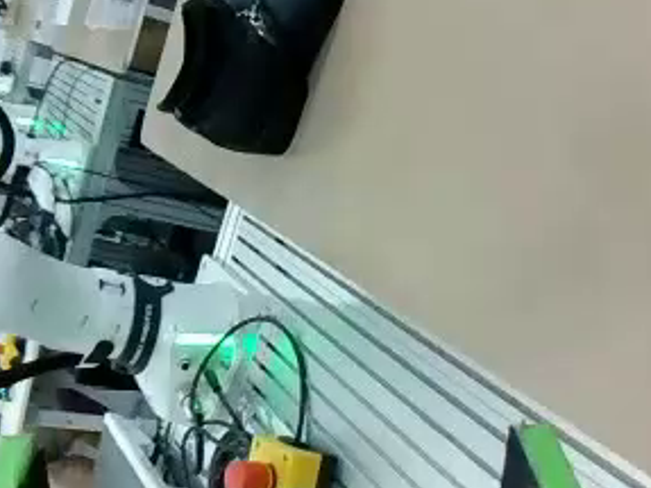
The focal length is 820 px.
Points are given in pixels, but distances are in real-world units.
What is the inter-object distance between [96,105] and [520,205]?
72.51 inches

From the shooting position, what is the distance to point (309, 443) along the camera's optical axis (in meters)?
0.877

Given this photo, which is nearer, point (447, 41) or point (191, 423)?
point (447, 41)

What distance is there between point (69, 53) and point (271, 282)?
1.745m

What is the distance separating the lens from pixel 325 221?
67.2cm

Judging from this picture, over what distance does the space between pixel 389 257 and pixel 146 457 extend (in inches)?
26.33

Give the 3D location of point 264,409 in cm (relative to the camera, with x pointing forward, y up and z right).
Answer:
(97.3, -20.0, -7.2)

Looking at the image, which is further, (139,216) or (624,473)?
(139,216)

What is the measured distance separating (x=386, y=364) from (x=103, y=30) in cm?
169.7

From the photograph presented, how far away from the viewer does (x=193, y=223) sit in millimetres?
2286

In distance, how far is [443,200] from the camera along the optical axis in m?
0.547

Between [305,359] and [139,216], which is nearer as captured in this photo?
[305,359]

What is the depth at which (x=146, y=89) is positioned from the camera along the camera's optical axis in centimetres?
208.4

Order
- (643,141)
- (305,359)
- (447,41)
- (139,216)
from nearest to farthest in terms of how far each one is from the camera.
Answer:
(643,141)
(447,41)
(305,359)
(139,216)

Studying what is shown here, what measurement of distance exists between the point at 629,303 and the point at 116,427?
37.33 inches

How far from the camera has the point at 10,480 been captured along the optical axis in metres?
0.133

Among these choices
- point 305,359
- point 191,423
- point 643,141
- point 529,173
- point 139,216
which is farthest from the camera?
point 139,216

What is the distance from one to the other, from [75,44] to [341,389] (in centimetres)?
190.0

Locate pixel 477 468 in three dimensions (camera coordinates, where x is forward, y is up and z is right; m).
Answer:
(0.661, -0.187, 0.129)

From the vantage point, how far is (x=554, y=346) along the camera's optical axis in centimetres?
43.9

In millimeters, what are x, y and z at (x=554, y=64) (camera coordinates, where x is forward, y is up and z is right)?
(477, 107, 140)

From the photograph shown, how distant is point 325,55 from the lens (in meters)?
0.728

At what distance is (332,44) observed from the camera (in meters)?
0.722
